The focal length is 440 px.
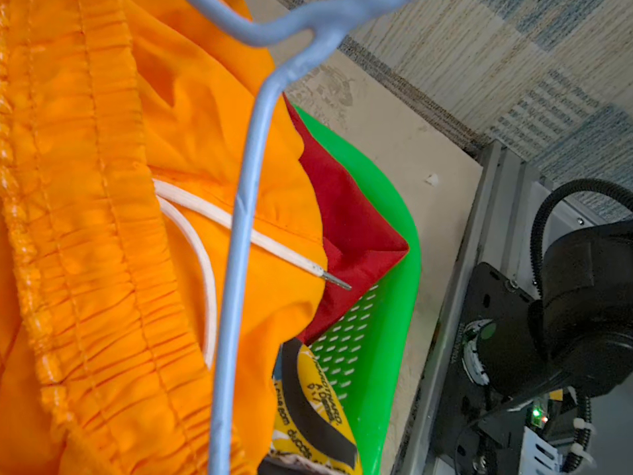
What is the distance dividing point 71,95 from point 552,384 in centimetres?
33.3

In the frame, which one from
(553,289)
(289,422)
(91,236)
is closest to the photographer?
(91,236)

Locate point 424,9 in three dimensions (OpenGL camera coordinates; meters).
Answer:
(0.108, 0.230, -0.539)

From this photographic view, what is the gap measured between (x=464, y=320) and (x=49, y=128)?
14.20 inches

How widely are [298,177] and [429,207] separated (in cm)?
30.4

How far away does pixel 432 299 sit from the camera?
42.1 centimetres

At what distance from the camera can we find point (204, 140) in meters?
0.175

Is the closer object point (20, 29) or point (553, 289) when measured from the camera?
point (20, 29)

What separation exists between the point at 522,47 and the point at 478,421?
0.376 m

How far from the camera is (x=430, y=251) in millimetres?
451

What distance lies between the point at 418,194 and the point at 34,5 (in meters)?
0.391

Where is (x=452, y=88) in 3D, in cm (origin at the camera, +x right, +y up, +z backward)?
(15.0, 16.2, -58.2)

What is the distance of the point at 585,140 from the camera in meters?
0.584

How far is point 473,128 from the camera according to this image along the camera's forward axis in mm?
602

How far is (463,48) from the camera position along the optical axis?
55.4 centimetres

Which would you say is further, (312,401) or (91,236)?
(312,401)

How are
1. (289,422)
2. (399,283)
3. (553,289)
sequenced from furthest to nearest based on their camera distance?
(553,289), (399,283), (289,422)

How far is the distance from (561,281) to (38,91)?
305 millimetres

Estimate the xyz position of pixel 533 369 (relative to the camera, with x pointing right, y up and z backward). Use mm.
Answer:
(146, -88, -343)

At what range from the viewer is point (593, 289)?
0.295 m

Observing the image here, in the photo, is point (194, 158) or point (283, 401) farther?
point (283, 401)

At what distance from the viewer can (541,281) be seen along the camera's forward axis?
328mm

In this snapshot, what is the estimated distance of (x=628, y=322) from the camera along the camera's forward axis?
0.292m
